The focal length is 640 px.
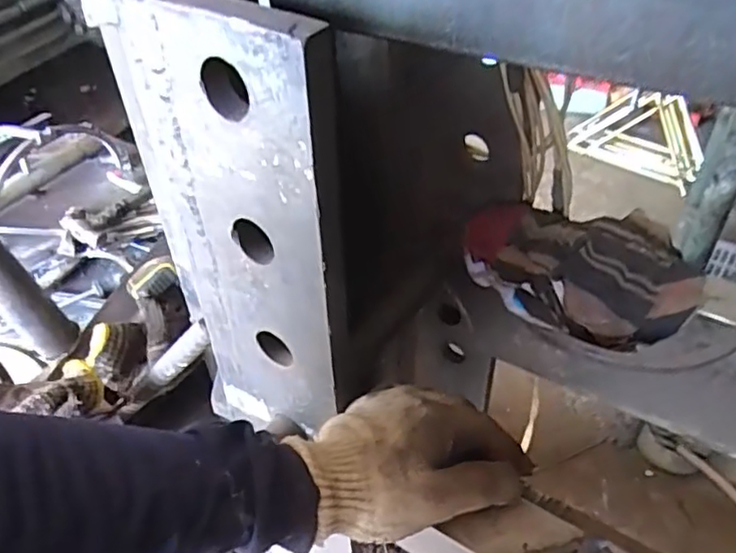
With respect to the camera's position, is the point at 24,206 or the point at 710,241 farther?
the point at 710,241

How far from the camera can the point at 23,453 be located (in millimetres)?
306

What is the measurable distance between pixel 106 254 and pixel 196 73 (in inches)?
22.94

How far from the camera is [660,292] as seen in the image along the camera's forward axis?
0.540m

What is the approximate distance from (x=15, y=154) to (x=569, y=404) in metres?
1.304

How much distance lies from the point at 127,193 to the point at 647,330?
723mm

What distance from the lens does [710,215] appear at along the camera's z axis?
3.727ft

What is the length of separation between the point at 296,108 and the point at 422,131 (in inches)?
13.35

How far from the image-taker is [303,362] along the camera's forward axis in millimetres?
433

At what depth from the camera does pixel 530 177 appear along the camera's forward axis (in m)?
0.626

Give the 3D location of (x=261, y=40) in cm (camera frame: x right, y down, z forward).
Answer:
(-4.7, -10.2, 29.1)

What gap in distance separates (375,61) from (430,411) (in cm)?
30.1

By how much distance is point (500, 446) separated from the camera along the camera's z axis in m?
0.407

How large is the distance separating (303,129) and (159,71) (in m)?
0.095

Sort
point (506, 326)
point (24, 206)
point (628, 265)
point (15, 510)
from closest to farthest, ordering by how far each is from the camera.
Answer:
point (15, 510)
point (628, 265)
point (506, 326)
point (24, 206)

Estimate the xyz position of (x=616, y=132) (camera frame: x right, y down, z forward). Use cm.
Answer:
(89.1, -50.9, 245.4)

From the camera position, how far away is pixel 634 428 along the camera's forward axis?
1.499 m

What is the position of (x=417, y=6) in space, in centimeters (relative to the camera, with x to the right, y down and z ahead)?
(2.3, -13.3, 34.0)

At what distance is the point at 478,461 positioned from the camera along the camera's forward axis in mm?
388

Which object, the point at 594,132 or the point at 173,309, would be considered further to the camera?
the point at 594,132

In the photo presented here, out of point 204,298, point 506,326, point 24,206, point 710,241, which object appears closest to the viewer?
point 204,298

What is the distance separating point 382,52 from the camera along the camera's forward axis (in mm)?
539

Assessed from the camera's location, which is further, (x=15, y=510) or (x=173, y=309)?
(x=173, y=309)
